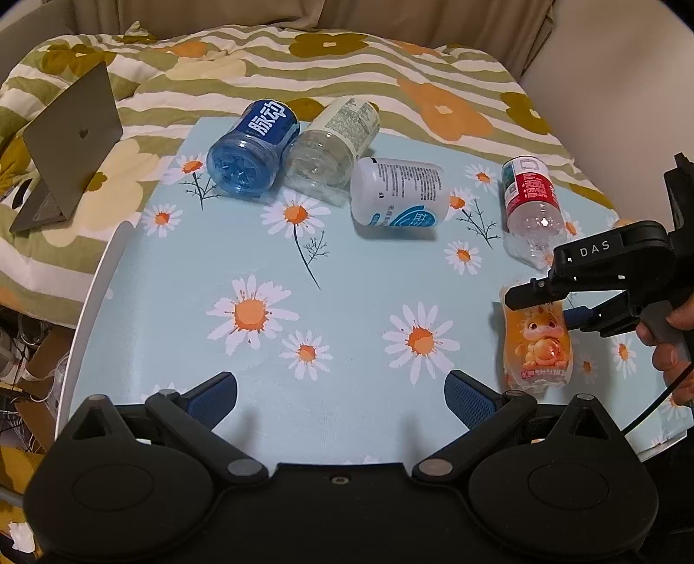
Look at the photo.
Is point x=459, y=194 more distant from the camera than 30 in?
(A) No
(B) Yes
(A)
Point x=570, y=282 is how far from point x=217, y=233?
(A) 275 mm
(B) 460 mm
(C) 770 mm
(A)
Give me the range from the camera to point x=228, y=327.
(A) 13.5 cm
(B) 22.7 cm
(B)
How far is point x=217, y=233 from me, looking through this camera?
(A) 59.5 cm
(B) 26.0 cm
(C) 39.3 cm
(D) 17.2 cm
(B)
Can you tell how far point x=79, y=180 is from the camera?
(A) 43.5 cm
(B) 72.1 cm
(A)
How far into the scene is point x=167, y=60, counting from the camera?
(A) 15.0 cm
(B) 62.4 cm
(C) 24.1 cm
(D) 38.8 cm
(B)
